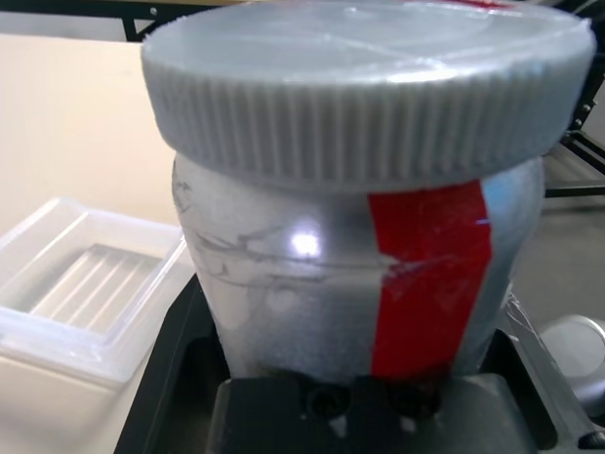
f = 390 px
Report the depth value at the spot at pixel (x=420, y=286). No need to be exact. Spell it out. -> Six centimetres.
How far into the scene is the spot at pixel (x=508, y=324), counting from the camera? No need to be exact. Spell it out. -> Eight centimetres.
I'd like to know the distance between the spot at pixel (x=190, y=355) and the spot at pixel (x=345, y=392). No need to be exact. Spell it out. -> Three centimetres.
how far the spot at pixel (x=159, y=429) from the spot at pixel (x=55, y=7)
No need to be exact. Spell it out. -> One hundred thirty-four centimetres.
In three-dimensional space, how far apart are the spot at pixel (x=332, y=352) and the spot at pixel (x=508, y=324)? No need to be exact. Spell it out. -> Four centimetres.
Depth estimate for the spot at pixel (x=190, y=355), please. No need to be exact. Spell it out. -> Eight centimetres.
Distance of the spot at pixel (x=345, y=392) from the lens? No need to be exact. Spell it out. -> Six centimetres.
